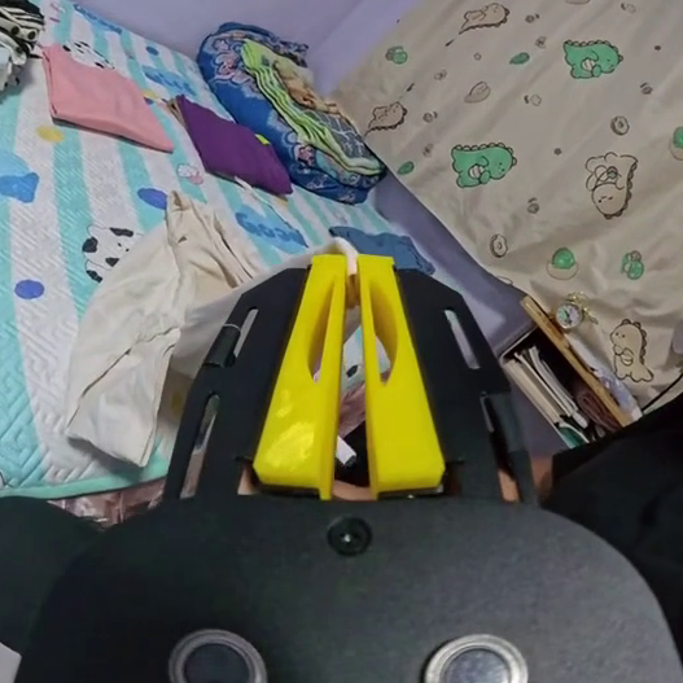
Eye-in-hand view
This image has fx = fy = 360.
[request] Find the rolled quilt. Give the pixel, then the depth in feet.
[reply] x=290, y=114, 5.0ft
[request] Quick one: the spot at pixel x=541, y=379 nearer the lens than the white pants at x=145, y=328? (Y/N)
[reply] N
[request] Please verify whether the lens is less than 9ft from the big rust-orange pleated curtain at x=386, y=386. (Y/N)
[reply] not visible
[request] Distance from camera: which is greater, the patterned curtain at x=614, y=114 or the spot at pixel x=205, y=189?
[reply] patterned curtain at x=614, y=114
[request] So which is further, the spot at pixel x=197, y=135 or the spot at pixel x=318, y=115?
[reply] spot at pixel x=318, y=115
